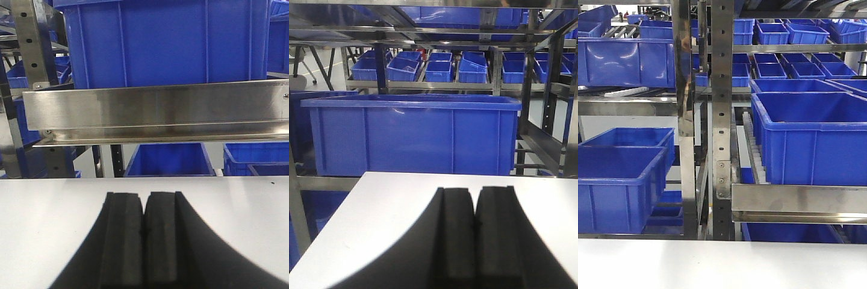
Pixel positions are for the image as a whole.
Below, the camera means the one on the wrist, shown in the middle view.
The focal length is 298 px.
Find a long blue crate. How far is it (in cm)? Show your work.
Location: (409, 136)
Opposite edges: (312, 136), (515, 134)
Span in pixels = √((515 - 312)² + (136 - 134)²) = 203 px
True span ≈ 43.9 cm
Depth = focal length · true span / span in pixels = 298 · 43.9 / 203 = 64.4 cm
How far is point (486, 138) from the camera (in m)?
0.636
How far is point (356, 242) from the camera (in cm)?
40.5
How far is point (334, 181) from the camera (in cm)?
67.6
